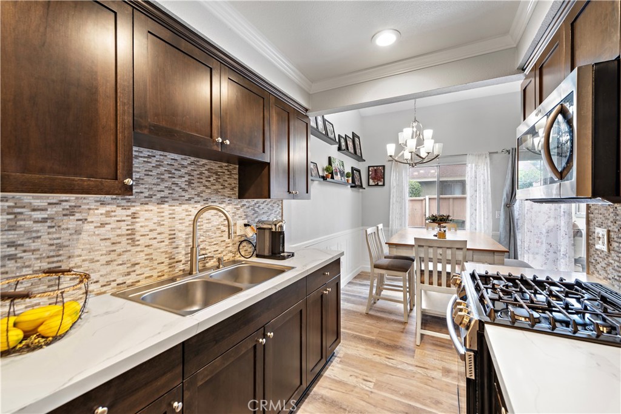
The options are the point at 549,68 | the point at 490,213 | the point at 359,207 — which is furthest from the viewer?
the point at 359,207

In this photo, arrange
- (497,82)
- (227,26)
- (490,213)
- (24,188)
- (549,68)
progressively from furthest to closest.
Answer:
(490,213) → (497,82) → (227,26) → (549,68) → (24,188)

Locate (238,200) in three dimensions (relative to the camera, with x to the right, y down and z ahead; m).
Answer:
(-0.57, -0.05, 2.03)

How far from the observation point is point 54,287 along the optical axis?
1.01 meters

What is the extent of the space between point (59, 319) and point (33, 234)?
1.42ft

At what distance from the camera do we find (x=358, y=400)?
1771mm

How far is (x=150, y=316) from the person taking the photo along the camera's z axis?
3.23ft

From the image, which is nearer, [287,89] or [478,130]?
[287,89]

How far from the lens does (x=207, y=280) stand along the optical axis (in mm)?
1496

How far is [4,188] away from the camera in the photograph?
721mm

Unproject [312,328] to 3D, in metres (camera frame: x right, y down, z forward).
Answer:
(0.02, 0.88, 1.83)

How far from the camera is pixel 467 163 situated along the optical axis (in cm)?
426

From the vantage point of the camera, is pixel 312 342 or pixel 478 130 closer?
pixel 312 342

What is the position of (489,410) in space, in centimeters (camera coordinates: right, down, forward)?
(60, 68, 85)

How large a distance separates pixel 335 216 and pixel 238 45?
2678 mm

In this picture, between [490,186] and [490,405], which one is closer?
[490,405]

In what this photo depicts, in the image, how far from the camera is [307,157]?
2412 millimetres

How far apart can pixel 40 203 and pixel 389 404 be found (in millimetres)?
2228

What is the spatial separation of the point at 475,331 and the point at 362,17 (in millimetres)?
1734

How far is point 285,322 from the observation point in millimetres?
1500

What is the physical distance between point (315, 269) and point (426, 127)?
12.7 ft

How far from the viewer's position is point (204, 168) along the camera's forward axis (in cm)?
173

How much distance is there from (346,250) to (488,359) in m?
3.39
